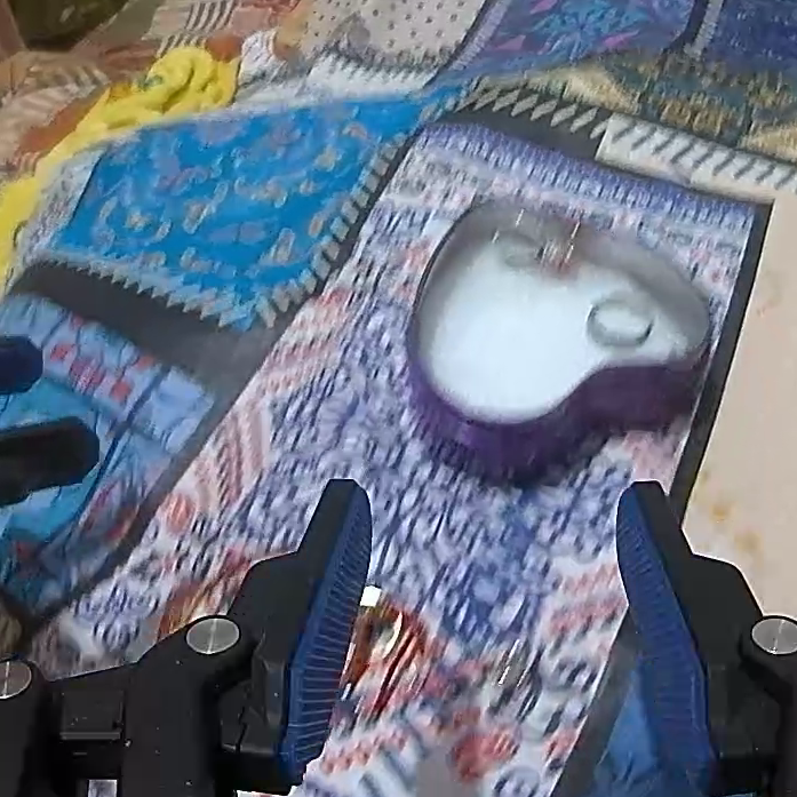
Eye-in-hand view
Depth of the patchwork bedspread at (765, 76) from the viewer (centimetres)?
approx. 36.8 cm
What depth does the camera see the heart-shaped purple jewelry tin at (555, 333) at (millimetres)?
approx. 233 mm
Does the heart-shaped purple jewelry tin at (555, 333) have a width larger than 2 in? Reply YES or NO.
YES
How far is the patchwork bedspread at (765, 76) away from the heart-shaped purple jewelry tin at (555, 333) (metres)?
approx. 0.243 m
